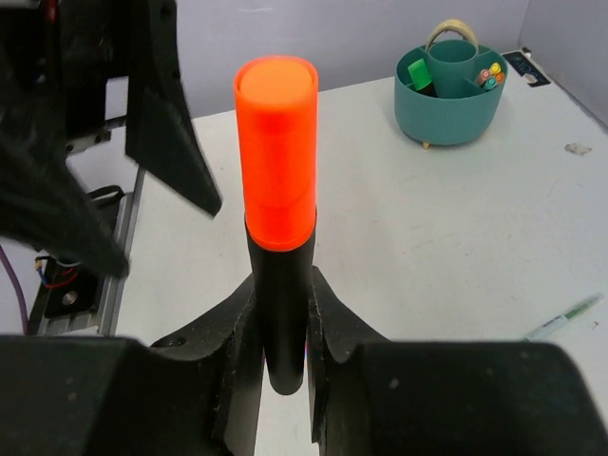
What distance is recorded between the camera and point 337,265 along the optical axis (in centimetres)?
46.6

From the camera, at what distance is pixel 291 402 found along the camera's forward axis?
0.378m

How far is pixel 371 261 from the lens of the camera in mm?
461

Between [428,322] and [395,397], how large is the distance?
404mm

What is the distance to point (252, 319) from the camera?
0.090 m

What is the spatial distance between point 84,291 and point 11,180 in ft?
1.307

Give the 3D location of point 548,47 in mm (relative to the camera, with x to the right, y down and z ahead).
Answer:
(423, -323, 636)

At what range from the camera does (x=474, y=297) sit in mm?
413

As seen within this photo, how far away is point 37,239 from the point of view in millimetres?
166

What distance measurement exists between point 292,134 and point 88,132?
203 mm

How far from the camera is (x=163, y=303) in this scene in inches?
18.57

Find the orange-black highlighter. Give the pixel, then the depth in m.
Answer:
(276,161), 0.067 m

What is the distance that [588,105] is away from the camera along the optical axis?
58.2 cm

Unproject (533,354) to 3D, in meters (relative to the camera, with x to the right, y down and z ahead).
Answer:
(0.021, 0.011, 0.033)

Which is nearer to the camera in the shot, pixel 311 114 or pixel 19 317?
pixel 311 114

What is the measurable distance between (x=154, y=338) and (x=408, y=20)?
65.3cm

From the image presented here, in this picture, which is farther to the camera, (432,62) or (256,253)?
(432,62)

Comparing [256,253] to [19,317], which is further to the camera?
[19,317]
